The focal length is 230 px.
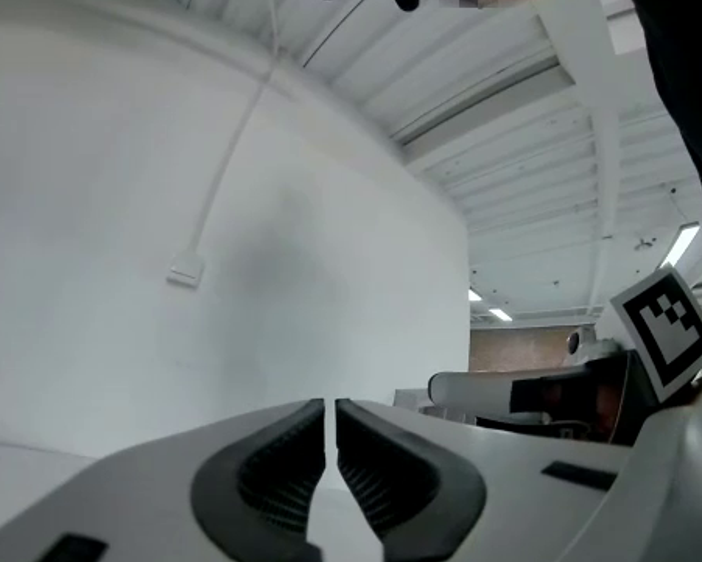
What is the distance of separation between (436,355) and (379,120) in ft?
5.12

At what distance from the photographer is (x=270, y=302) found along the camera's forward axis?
0.85m

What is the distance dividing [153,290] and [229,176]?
51.1 cm

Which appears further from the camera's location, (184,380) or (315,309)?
(315,309)

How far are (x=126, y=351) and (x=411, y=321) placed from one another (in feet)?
4.18

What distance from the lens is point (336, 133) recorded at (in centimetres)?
113.6

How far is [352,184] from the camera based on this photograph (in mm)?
1148

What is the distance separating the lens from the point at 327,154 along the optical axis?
108.3 centimetres

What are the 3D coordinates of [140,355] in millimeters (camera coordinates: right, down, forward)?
(-669, 243, 568)

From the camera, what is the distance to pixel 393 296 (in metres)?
1.21

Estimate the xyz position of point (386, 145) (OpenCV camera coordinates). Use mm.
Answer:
(237, -855, 1368)

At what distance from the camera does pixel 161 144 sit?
655 mm

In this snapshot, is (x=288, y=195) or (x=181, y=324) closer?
(x=181, y=324)

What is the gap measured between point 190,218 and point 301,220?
437 mm

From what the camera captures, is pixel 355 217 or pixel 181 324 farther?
pixel 355 217

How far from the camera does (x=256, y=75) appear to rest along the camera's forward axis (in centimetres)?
90.2

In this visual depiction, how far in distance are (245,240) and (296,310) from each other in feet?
1.10

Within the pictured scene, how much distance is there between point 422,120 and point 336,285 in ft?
4.07

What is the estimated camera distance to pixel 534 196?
170.8 cm

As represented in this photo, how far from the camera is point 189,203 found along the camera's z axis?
2.334ft

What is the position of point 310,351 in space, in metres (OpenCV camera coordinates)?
(-0.161, 0.285, 0.916)
